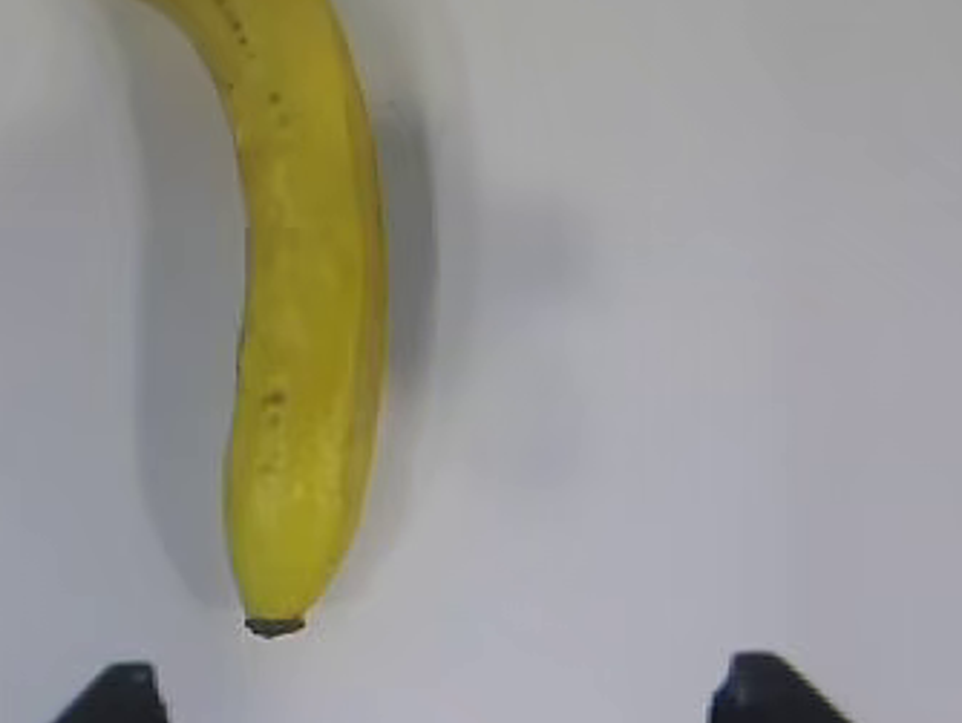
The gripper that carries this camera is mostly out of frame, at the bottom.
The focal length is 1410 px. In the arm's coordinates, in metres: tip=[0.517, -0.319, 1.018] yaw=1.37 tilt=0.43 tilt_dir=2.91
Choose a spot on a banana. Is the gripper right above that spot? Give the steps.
Banana: pixel (303, 203)
Spot straight below the gripper: (402, 510)
Gap right in the image ≈ -0.023 m
Gap up in the image ≈ 0.072 m
Image right, in the arm's axes = (cos(yaw), sin(yaw)) = (cos(1.37), sin(1.37)) = (0.199, 0.980)
Image up, in the arm's axes = (-sin(yaw), cos(yaw)) = (-0.980, 0.199)
Move = gap right × image right + gap up × image up = -0.023 × (0.199, 0.980) + 0.072 × (-0.980, 0.199) = (-0.075, -0.008) m
Goal = tip + move = (0.517, -0.319) + (-0.075, -0.008) = (0.442, -0.327) m
Distance to move = √((-0.075)² + (-0.008)²) = 0.075 m
Lined up (within 0.02 m)? 0.075 ≥ 0.02, so no
